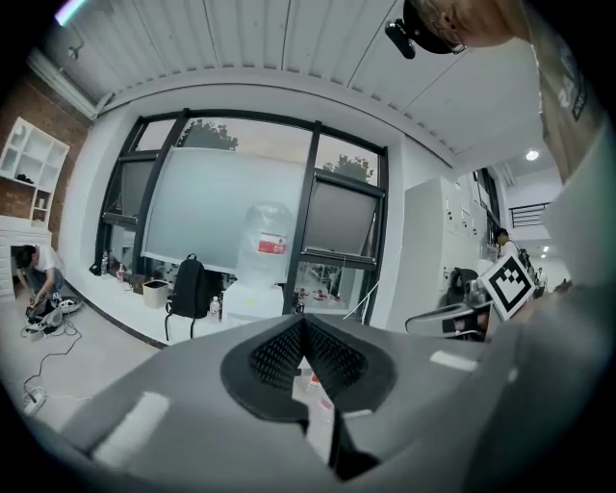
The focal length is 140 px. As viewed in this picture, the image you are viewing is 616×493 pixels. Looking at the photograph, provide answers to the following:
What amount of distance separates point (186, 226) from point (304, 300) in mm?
1499

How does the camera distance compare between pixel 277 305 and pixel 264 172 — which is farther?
pixel 264 172

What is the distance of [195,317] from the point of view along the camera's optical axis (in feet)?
3.09

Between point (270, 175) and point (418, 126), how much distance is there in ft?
6.52

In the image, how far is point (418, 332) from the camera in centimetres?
16.0

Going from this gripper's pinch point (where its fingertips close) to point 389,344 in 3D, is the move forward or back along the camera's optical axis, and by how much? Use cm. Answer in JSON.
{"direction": "back", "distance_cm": 5.8}

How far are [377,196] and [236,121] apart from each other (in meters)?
1.88

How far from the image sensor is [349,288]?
1.73 metres

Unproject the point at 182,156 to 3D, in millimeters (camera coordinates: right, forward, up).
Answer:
(-1357, 1193, 973)

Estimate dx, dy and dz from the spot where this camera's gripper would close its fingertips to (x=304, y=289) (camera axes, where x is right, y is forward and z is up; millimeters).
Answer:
(0, 1509, -476)

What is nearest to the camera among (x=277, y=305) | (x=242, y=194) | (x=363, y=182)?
(x=277, y=305)

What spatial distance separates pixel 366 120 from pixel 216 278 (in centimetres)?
231.3

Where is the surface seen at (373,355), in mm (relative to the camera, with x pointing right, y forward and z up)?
(29, 48, -46)

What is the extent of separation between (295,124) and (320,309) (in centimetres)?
220.6

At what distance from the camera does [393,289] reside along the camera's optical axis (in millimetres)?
1221

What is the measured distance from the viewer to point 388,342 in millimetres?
54

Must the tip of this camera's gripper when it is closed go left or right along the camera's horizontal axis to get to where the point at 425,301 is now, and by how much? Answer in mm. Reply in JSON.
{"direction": "right", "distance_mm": 911}

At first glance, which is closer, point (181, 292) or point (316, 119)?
point (181, 292)

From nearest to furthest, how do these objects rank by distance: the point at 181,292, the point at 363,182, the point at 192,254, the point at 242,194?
the point at 181,292 → the point at 192,254 → the point at 242,194 → the point at 363,182

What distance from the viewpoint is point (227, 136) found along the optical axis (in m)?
1.30

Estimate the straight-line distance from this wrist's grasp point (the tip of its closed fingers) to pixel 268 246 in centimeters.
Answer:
63.0

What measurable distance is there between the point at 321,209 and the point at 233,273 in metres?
1.09

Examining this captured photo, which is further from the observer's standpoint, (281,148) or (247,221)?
(281,148)

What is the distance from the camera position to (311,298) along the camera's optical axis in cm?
163.7

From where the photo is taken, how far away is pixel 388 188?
149.6 cm

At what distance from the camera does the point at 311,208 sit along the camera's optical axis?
1435 millimetres

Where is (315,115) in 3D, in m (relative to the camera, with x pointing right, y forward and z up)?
(0.128, 1.314, 1.442)
